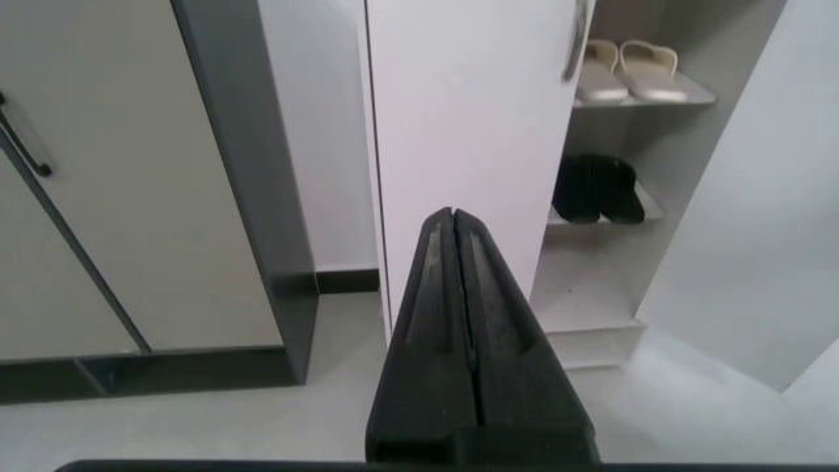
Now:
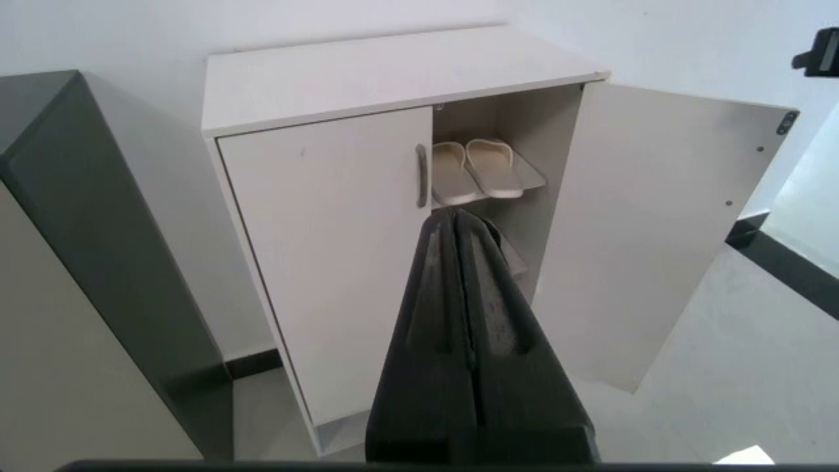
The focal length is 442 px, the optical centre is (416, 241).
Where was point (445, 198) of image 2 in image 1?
[589, 92]
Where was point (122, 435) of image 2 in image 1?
[217, 298]
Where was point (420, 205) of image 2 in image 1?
[565, 78]
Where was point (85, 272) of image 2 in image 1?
[216, 92]
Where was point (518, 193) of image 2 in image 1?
[684, 97]
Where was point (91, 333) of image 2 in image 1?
[210, 166]
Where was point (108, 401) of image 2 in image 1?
[211, 254]
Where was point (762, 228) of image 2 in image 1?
out of view
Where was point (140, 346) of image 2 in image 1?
[250, 199]
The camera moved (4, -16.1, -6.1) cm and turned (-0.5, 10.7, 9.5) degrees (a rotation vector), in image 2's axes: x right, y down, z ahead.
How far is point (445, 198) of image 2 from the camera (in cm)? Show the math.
Same point in image 1: (589, 92)
Lens distortion: small
Corrected for the turn = (589, 92) rotated by (0.5, -10.7, -9.5) degrees = (475, 76)
Disparity in y = 76 − 198 = -122 px
Pixels from centre = 76 − 241 = -165 px
Depth = (focal length × move down − pixels from centre × move ahead) / disparity = (442 × (-16.1) − (-165) × (-6.1)) / (-122) = (-7116.2 − 1006.5) / (-122) = -8122.7 / (-122) = 66.6 cm
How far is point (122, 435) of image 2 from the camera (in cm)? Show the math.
Same point in image 1: (217, 298)
Lens distortion: small
Corrected for the turn = (217, 298) rotated by (0.5, -10.7, -9.5) degrees = (122, 343)
Disparity in y = 343 − 435 = -92 px
Pixels from centre = 343 − 241 = 102 px
Depth = (focal length × move down − pixels from centre × move ahead) / disparity = (442 × (-16.1) − 102 × (-6.1)) / (-92) = (-7116.2 − (-622.2)) / (-92) = -6494 / (-92) = 70.6 cm
